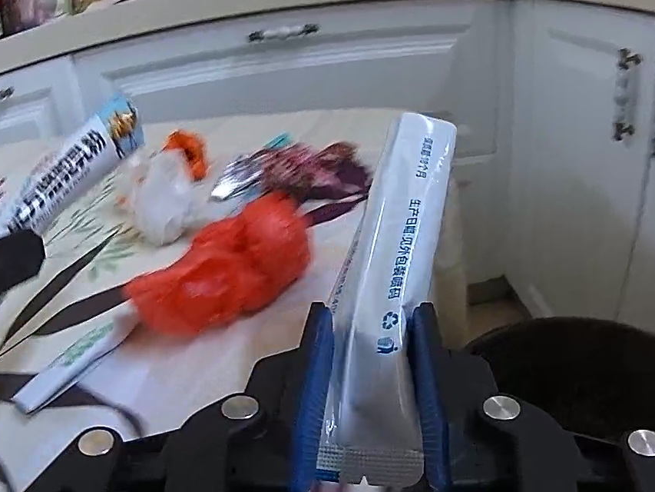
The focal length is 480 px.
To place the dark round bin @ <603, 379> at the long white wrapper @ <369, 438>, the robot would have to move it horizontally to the left in the image.
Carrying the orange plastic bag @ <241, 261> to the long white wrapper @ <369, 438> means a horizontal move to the right in the frame.
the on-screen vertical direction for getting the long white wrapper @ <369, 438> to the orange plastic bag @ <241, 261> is up
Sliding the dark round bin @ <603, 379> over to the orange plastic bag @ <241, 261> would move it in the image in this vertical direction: up.
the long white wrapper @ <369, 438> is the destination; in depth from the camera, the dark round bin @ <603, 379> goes closer
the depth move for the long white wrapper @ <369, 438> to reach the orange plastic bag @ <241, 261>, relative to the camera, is farther
